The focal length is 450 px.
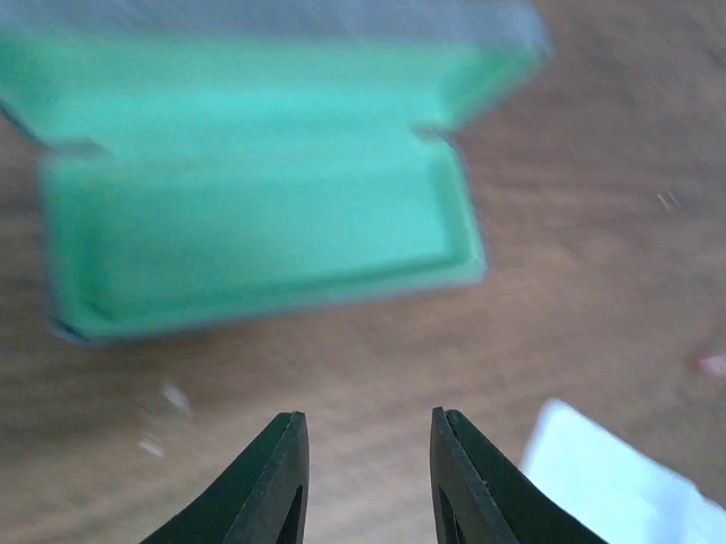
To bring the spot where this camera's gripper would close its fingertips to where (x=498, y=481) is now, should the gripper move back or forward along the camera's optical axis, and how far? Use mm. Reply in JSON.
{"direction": "back", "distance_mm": 33}

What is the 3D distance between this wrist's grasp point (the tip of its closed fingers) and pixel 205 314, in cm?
9.1

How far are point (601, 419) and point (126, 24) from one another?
0.239m

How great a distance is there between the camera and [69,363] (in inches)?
6.04

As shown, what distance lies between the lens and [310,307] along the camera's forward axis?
0.182 metres

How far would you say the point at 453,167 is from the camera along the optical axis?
20.0cm

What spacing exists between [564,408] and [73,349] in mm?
207

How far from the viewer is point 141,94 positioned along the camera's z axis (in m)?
0.143

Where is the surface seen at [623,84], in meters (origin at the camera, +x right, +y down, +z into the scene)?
(0.153, -0.114, 0.263)

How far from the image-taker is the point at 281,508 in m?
0.071

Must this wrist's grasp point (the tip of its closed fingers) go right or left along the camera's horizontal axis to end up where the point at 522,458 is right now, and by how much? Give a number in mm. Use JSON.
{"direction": "right", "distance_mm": 69}

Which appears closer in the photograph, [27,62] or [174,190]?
[27,62]

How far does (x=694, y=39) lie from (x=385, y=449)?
32.8 centimetres

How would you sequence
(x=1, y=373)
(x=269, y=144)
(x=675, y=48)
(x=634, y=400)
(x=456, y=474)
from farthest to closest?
(x=675, y=48) > (x=634, y=400) > (x=269, y=144) > (x=1, y=373) > (x=456, y=474)

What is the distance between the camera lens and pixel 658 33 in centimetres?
28.1

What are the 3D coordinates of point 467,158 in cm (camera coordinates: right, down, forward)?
(5.0, -5.8, 21.9)

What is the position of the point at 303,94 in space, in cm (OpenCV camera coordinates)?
(-2.3, -6.4, 15.6)

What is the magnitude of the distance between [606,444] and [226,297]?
7.42 inches

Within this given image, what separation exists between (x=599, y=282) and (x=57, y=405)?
243mm

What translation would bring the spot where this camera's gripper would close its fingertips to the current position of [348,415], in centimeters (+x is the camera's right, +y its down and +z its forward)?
(-0.8, 2.1, 8.3)

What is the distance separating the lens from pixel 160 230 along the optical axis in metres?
0.170

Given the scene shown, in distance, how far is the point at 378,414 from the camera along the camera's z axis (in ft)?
0.597

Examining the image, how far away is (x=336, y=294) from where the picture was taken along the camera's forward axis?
0.577ft

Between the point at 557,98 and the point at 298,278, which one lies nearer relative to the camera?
the point at 298,278

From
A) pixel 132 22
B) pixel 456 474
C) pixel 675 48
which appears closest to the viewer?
pixel 456 474

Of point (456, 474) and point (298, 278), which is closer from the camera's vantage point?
point (456, 474)

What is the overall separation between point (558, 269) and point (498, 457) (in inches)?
6.86
